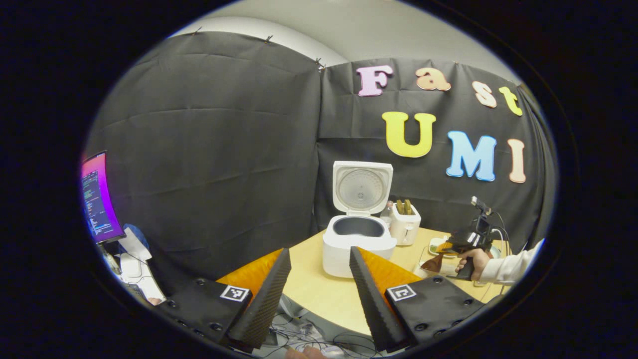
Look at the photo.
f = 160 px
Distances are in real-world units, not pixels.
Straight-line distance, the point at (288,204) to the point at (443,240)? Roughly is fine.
Approximately 1050 millimeters.
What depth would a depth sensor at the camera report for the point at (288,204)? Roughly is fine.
1123 millimeters.
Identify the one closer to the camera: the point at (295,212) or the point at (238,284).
Closer: the point at (238,284)
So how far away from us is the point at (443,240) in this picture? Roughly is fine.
About 607 millimeters from the camera.
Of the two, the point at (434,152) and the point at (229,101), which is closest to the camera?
That's the point at (229,101).
